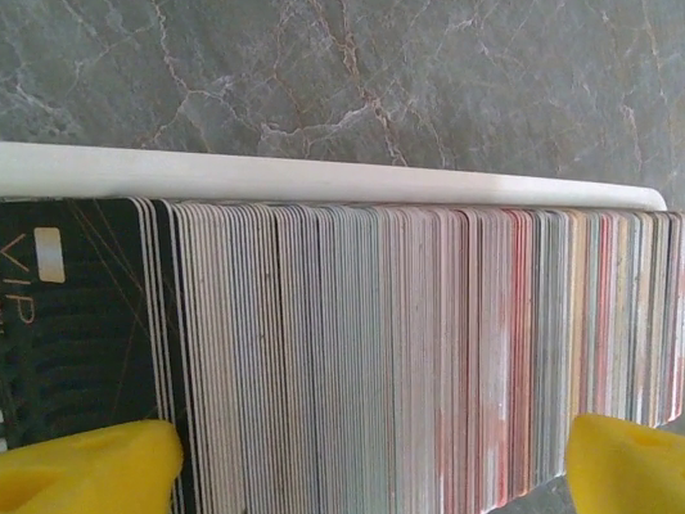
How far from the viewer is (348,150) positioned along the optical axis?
16.7cm

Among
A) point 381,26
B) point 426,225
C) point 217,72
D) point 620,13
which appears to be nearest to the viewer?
point 426,225

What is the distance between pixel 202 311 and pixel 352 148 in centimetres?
9.6

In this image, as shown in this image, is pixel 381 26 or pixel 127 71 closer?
pixel 127 71

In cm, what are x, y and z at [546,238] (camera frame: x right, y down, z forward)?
(5.8, -0.5, 14.0)

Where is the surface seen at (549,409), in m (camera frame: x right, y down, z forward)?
(0.062, 0.046, 0.149)

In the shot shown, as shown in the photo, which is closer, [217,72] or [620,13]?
[217,72]

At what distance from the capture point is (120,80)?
12.9cm

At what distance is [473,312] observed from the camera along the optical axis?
0.415 ft

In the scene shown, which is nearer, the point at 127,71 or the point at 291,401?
the point at 291,401

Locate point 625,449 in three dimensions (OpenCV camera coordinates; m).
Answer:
(0.043, 0.029, 0.074)

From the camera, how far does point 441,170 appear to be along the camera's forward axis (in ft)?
0.624

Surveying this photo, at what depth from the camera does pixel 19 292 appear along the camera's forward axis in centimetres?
8.8

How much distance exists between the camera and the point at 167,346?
8.7 cm

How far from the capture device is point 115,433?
8.2cm

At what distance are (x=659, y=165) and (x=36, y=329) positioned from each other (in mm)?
313

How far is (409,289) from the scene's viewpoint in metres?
0.114

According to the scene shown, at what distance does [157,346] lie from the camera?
8.7 centimetres

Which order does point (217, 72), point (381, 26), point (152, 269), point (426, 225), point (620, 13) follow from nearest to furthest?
point (152, 269) < point (426, 225) < point (217, 72) < point (381, 26) < point (620, 13)

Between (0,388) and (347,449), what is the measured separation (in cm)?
6.7

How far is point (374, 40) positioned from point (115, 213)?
11.6cm
